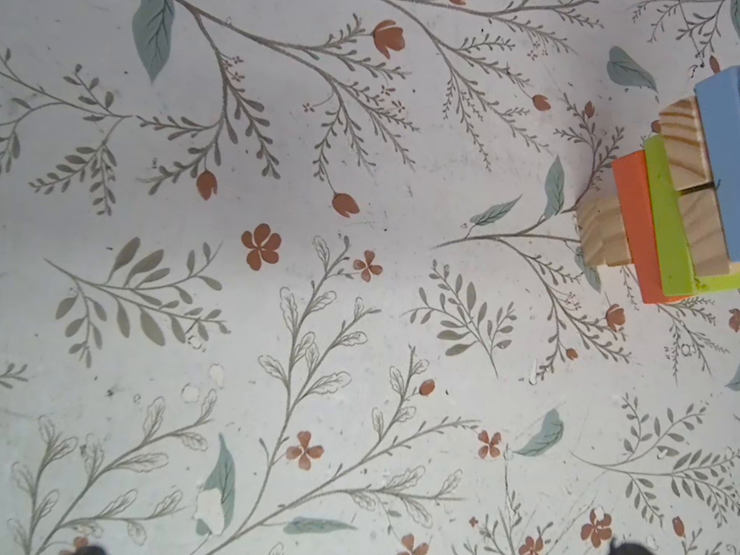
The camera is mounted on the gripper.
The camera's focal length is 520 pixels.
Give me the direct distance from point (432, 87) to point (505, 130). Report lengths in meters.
Approximately 0.041 m
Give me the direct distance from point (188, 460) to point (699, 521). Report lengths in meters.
Approximately 0.250 m
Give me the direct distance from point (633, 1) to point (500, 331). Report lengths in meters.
Approximately 0.181 m
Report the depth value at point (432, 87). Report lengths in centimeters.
Approximately 24.1 cm
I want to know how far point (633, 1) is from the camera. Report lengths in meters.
Approximately 0.277 m
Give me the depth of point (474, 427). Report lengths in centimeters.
Approximately 23.5 cm
